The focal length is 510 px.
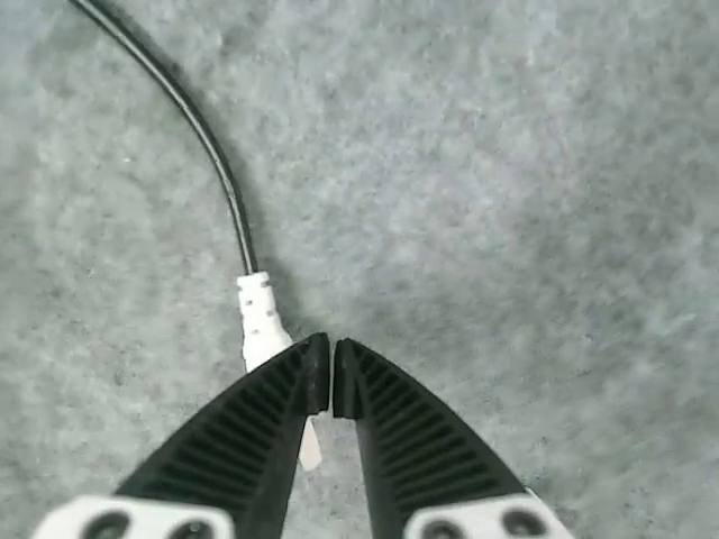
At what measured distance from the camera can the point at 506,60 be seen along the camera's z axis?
12.4 centimetres

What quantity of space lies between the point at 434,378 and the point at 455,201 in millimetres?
52

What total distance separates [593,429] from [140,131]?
0.152m

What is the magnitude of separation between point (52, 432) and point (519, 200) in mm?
145

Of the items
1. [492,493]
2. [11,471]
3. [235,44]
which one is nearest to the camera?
[492,493]

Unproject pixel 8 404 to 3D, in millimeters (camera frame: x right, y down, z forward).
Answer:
(-101, 38, 140)

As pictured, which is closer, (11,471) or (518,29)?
(518,29)

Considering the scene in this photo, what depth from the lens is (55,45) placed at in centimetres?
11.7

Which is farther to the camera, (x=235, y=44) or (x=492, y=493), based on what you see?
(x=235, y=44)

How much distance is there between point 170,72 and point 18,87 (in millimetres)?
36

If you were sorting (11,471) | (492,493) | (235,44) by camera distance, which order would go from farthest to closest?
(11,471) → (235,44) → (492,493)

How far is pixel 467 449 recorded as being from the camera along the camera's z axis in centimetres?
9.1

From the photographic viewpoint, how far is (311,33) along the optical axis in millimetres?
120

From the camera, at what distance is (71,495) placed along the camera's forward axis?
0.149 m

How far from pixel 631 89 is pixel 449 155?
4.8 centimetres

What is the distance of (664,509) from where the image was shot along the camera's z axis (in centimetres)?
16.6

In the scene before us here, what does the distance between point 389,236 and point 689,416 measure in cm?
11.0

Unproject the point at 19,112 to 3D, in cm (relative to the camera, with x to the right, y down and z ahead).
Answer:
(-8.4, -3.7, 12.1)

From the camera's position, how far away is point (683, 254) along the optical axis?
0.464ft

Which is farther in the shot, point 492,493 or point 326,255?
point 326,255

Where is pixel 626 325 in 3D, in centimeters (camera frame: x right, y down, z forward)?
(7.3, 1.6, 14.6)

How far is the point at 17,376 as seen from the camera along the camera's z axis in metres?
0.138

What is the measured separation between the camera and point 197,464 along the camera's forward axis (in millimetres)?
84
